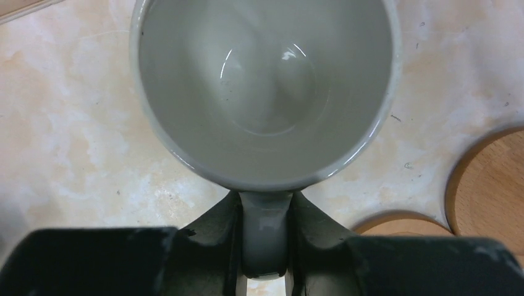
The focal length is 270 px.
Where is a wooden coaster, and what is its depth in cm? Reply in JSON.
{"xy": [399, 224], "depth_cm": 16.3}
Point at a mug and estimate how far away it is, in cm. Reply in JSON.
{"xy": [266, 75], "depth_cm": 15.2}
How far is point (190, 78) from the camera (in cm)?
13.1
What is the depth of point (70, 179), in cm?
17.0
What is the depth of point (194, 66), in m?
0.133
